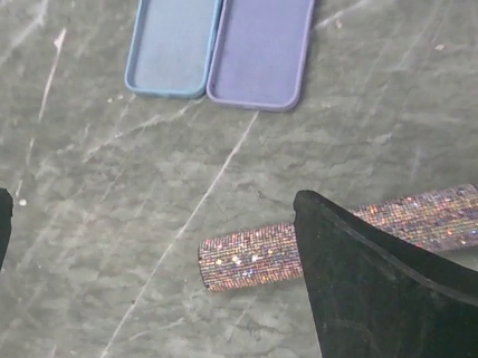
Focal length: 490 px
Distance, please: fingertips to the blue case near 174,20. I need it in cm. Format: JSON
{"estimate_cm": 32.0}
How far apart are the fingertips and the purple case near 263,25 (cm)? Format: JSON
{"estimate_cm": 30.5}
